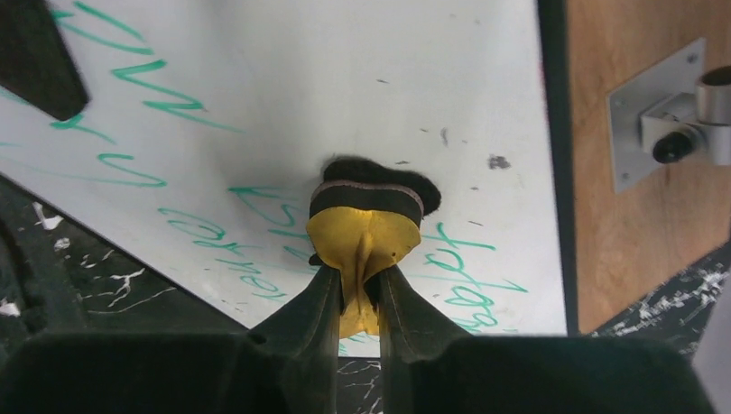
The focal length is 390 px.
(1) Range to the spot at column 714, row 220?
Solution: About 43.7cm.
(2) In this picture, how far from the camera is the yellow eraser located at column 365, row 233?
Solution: About 11.9cm.
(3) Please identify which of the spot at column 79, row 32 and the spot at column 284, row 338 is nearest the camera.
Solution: The spot at column 284, row 338.
